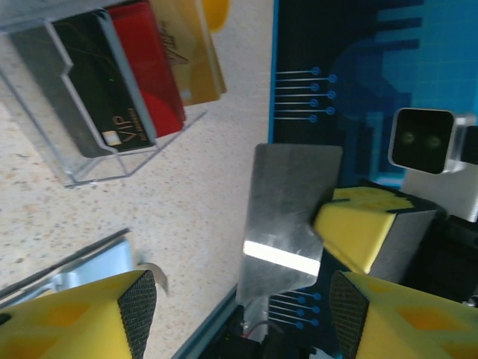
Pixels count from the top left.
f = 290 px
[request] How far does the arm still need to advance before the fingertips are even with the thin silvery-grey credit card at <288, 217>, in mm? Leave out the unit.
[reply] 60
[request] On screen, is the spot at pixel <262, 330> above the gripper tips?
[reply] no
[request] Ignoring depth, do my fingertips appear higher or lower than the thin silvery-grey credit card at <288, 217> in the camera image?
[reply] lower
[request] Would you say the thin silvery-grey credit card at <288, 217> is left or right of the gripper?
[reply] right
